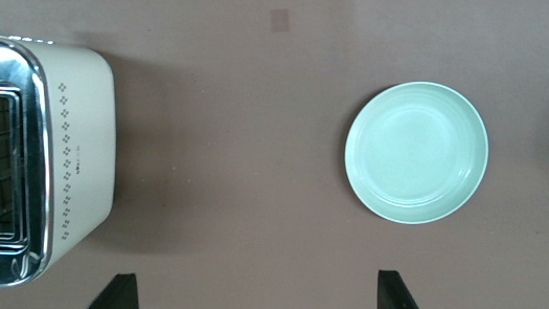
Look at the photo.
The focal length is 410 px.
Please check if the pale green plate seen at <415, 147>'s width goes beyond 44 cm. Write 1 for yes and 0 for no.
0
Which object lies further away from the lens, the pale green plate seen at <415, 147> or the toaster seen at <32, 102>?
The pale green plate
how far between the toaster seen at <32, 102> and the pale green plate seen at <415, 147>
464 mm
